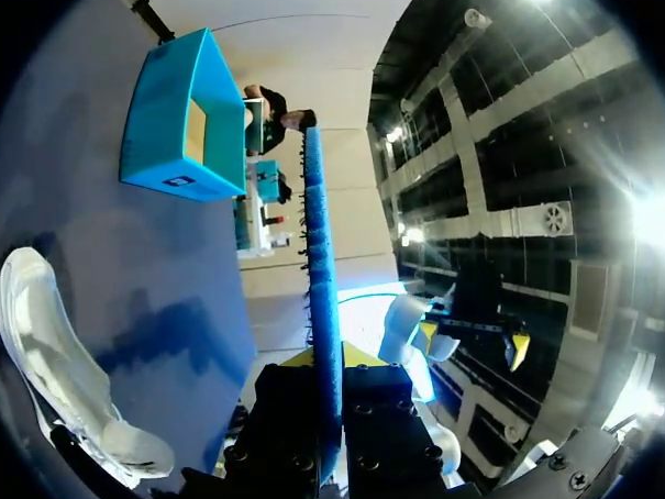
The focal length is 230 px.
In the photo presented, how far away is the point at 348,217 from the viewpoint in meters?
2.38

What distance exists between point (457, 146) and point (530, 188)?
178.3 cm

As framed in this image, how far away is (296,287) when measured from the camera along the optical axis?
2189mm

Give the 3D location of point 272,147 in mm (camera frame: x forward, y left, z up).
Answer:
(1812, 518, 871)

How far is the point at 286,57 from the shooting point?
1569 mm

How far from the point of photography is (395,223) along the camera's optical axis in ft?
20.99

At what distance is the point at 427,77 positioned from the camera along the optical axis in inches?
155.85

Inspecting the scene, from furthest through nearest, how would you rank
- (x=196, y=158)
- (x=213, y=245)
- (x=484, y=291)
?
(x=213, y=245) > (x=196, y=158) > (x=484, y=291)

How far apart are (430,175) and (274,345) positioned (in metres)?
4.84

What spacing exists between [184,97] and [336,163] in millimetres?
2364

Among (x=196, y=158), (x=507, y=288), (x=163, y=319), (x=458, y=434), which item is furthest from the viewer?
(x=458, y=434)

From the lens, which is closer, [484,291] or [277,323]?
[484,291]

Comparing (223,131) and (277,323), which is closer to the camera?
(223,131)

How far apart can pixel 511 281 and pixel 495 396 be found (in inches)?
107.17

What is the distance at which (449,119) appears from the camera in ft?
12.90

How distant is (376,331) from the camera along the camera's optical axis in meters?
1.71

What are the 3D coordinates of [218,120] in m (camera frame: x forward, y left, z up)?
(0.584, 0.359, 0.406)

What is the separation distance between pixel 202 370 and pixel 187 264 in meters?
0.27

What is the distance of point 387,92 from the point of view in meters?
4.82

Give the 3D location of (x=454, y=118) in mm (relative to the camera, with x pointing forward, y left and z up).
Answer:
(3744, -2492, 2713)

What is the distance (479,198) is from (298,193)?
3.53m

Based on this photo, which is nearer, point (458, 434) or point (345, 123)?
point (345, 123)

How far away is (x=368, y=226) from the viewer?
2.38 metres
